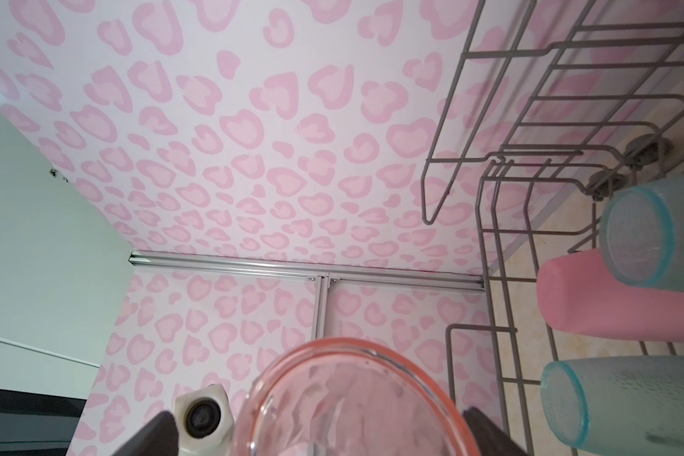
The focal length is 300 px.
Give the distance from the end effector fingertips to the rack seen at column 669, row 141. In centimeters, please. No need to be exact. Answer in a sentence.
Right now, the rack is 44 centimetres from the gripper tips.
Give the distance from the end effector fingertips to the dimpled teal tumbler seen at column 653, row 412. In centimeters, please. No need to be exact. Answer in a sentence.
Right now, the dimpled teal tumbler seen at column 653, row 412 is 25 centimetres from the gripper tips.
